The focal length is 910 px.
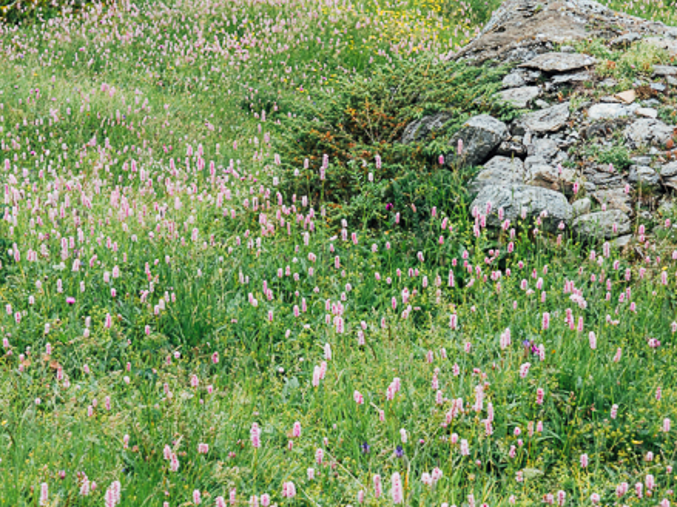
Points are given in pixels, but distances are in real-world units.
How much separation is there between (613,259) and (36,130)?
739cm

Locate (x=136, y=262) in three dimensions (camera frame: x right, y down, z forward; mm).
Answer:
(-1562, 92, 7099)

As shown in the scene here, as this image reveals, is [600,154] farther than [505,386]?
Yes

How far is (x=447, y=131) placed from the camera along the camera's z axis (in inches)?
342

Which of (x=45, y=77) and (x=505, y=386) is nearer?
(x=505, y=386)

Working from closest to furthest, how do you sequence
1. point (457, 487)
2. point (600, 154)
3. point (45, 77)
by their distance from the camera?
point (457, 487) < point (600, 154) < point (45, 77)

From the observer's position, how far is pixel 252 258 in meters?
7.31

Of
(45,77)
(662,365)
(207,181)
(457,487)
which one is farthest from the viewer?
(45,77)

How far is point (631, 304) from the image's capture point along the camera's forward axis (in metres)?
6.13

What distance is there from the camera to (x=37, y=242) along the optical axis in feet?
24.8

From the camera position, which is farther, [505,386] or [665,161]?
[665,161]

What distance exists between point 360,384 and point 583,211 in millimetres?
3135

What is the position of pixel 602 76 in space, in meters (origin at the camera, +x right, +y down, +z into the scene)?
(2.50, -1.64, 8.89)

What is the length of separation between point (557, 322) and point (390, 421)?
172cm

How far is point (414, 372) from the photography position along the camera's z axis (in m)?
5.42

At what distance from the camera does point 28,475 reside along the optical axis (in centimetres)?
430

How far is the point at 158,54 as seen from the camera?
15463 millimetres

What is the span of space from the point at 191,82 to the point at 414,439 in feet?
34.6

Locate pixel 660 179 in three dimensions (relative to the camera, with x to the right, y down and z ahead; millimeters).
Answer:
(2720, -597, 7792)

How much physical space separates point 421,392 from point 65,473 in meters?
1.98

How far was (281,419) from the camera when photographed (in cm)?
506

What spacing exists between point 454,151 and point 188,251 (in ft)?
8.77

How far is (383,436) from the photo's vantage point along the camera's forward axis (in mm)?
4805
